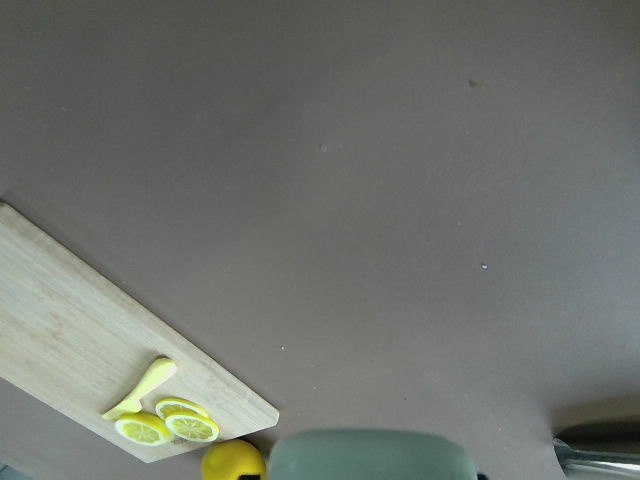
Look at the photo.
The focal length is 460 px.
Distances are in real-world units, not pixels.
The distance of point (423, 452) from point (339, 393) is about 363 mm.
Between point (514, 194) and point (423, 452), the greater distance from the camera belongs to point (514, 194).
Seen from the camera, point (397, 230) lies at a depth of 337 mm.
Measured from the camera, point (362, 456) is 118 mm away.
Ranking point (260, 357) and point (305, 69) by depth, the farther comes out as point (260, 357).
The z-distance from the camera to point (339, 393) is 468 mm.
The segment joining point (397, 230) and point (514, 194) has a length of 82 mm.
